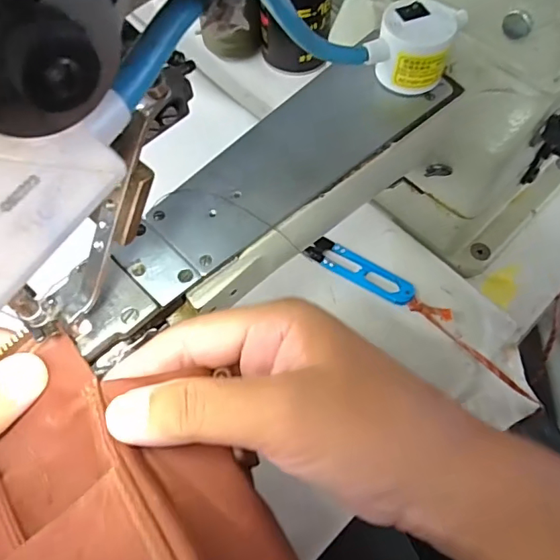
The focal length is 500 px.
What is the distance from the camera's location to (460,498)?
173 mm

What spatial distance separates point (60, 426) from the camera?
0.193 m

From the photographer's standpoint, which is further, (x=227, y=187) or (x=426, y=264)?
(x=426, y=264)

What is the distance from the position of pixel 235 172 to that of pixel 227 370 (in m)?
0.095

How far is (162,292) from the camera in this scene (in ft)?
0.695

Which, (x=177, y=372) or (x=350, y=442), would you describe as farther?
(x=177, y=372)

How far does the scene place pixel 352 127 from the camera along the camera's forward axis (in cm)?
25.5

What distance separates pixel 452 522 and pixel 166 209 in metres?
0.177

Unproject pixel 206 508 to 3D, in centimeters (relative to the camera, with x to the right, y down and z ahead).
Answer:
(-2.5, 7.9, 17.4)

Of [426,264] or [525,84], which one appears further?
[426,264]

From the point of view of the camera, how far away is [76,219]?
99 millimetres

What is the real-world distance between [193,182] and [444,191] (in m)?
0.180

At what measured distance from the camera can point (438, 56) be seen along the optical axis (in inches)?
9.50

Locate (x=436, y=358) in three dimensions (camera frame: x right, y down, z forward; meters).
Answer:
(0.106, 0.053, 0.333)

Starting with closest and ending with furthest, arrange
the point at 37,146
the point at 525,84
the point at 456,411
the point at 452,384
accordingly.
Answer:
1. the point at 37,146
2. the point at 456,411
3. the point at 525,84
4. the point at 452,384

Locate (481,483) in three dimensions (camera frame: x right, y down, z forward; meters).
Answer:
(0.072, 0.073, 0.176)

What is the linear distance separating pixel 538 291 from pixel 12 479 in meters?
0.363

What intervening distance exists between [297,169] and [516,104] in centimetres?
12.7

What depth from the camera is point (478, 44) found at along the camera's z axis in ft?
0.889

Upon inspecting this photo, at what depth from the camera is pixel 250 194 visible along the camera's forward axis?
235mm

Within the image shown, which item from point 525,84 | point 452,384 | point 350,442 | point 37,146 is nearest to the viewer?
point 37,146

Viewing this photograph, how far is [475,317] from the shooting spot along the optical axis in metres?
0.341

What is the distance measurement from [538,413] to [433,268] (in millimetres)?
131
